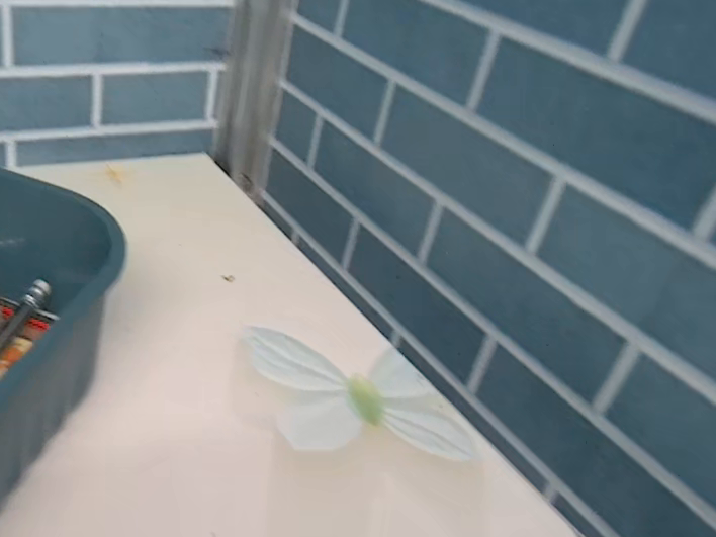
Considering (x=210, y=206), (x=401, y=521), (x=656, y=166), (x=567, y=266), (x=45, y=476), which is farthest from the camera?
(x=210, y=206)

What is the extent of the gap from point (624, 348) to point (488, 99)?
133mm

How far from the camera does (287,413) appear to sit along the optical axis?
298mm

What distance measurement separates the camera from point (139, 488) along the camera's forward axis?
23.8 centimetres

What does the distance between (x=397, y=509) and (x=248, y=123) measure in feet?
1.107

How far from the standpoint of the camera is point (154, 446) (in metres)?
0.257

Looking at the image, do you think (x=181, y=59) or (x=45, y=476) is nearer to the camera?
(x=45, y=476)

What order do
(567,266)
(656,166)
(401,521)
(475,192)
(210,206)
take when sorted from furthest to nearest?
1. (210,206)
2. (475,192)
3. (567,266)
4. (656,166)
5. (401,521)

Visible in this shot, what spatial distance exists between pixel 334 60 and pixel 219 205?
4.69 inches

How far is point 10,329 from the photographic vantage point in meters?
0.252

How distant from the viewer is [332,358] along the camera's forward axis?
0.340m

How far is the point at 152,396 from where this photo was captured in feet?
0.917

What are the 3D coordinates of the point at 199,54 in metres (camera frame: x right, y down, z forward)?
(-0.112, -0.139, 0.487)

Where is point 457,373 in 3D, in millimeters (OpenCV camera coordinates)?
(52, 58, 420)

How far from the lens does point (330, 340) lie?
0.353 meters

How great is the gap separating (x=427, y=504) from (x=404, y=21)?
269mm

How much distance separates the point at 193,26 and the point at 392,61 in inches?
5.38

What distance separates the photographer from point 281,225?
551 mm

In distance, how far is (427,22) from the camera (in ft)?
1.395

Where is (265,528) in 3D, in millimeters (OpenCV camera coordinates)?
(-33, 88, 243)

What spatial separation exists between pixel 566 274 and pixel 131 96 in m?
0.296

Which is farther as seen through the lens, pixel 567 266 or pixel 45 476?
pixel 567 266

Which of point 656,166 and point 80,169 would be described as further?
point 80,169
